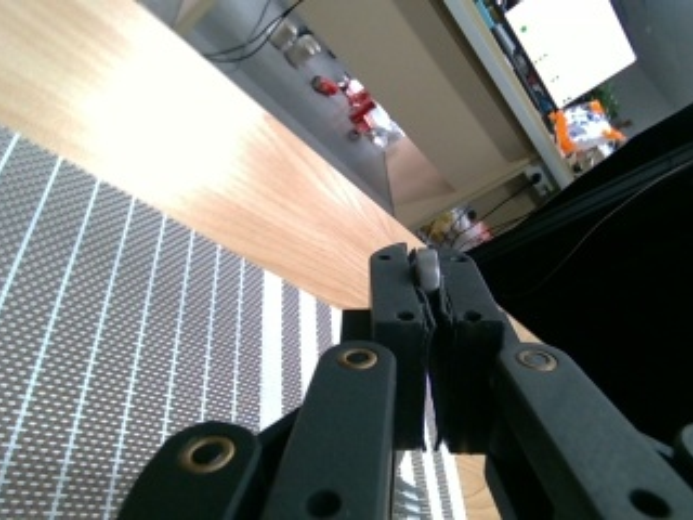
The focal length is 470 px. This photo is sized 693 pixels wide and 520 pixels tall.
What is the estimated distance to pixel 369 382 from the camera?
67mm

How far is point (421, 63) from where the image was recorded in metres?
1.471

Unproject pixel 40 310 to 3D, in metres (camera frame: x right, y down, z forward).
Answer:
(-0.084, 0.014, 0.134)

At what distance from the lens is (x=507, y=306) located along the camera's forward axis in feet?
5.191

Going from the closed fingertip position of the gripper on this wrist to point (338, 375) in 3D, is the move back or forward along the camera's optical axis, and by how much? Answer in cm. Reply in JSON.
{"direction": "back", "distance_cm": 4.3}

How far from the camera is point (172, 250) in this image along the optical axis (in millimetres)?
179

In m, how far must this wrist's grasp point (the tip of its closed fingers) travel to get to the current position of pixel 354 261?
0.173

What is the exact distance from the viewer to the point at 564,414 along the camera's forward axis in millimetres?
59

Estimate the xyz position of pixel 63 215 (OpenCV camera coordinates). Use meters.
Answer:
(-0.088, -0.014, 0.151)

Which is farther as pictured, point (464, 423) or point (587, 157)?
point (587, 157)

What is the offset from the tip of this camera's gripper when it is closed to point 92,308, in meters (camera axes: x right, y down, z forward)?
(-0.094, 0.008, 0.034)

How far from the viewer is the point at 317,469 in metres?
0.052

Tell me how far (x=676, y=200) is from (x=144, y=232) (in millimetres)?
1569

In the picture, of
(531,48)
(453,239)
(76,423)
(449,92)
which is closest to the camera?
(76,423)

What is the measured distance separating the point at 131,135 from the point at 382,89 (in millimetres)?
1468

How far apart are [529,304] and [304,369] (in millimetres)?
1474

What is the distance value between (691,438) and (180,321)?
151 millimetres

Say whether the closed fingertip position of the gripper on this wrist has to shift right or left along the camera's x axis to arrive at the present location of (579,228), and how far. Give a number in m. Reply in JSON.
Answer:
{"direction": "right", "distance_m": 0.705}

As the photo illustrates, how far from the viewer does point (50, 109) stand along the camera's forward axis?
0.165 m

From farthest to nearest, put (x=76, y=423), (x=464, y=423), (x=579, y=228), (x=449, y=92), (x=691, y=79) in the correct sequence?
(x=691, y=79)
(x=449, y=92)
(x=579, y=228)
(x=76, y=423)
(x=464, y=423)

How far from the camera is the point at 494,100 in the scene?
5.184 feet

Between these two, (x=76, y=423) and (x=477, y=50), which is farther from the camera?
(x=477, y=50)

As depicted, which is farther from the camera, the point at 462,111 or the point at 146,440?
the point at 462,111

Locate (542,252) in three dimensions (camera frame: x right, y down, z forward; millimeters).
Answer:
(636, -25, 1480)

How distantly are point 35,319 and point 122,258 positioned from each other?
0.114ft

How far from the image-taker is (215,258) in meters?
0.194

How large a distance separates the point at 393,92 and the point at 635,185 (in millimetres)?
807
